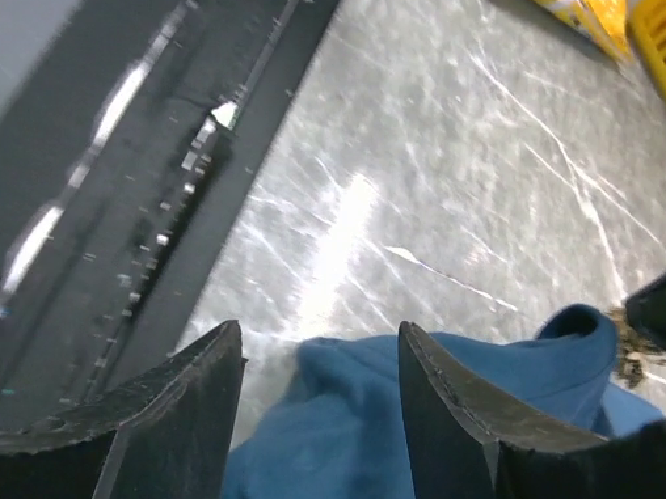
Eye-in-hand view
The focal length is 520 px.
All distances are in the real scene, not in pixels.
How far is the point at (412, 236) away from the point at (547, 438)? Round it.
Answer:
Looks like 31 cm.
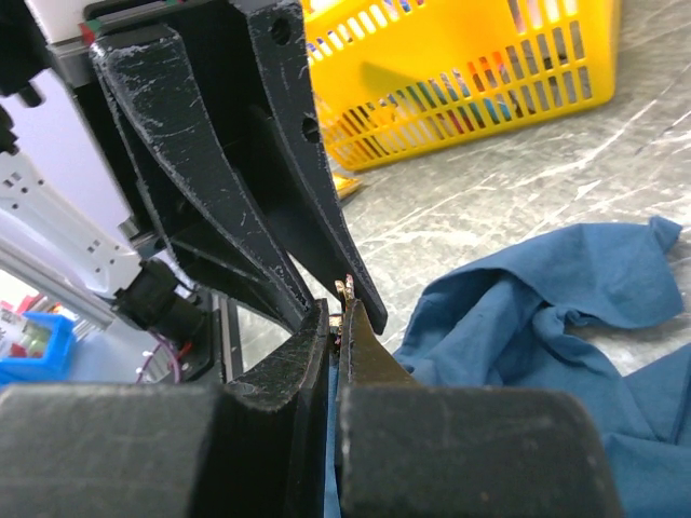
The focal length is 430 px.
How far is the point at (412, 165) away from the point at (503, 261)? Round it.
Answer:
Looks like 31 cm.
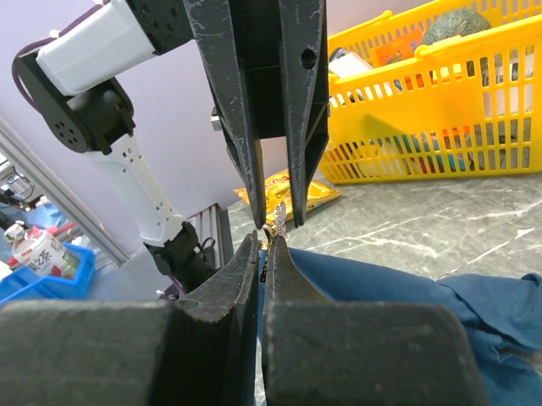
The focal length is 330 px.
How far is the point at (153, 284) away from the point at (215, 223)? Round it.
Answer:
Looks like 20 cm.
